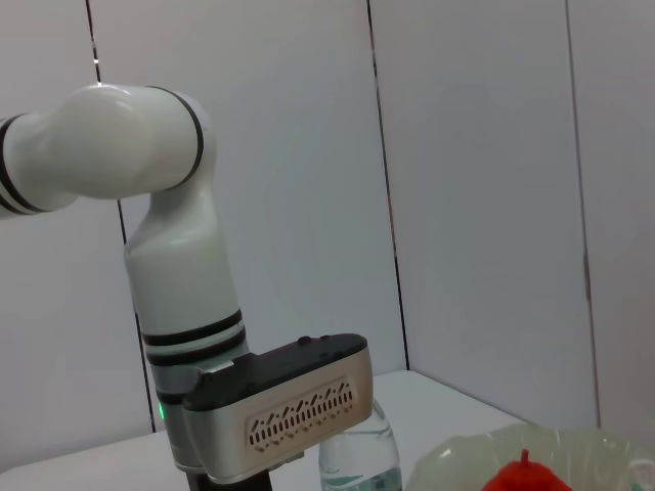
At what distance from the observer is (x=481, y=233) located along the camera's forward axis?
2.548 feet

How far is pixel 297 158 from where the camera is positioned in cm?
92.8

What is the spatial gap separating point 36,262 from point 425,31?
59.2 centimetres

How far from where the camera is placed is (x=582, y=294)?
636 mm

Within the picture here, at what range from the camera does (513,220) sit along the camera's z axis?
718 millimetres

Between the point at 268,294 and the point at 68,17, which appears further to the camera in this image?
the point at 268,294

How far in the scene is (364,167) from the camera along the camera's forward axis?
96.7 centimetres

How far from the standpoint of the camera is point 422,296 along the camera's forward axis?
93.6 cm

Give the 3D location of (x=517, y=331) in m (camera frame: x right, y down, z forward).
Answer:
(0.217, 0.101, 0.740)

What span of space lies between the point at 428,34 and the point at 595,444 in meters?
0.539

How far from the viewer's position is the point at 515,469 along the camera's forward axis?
1.606ft

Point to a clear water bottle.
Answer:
(358, 461)

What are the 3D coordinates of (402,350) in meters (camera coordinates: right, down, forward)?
(0.111, 0.168, 1.007)

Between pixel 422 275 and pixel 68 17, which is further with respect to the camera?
pixel 422 275

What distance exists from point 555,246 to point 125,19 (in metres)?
0.620

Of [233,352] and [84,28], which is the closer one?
[233,352]

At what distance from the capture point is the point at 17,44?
2.599 ft

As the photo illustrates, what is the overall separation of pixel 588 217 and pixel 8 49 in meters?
0.719
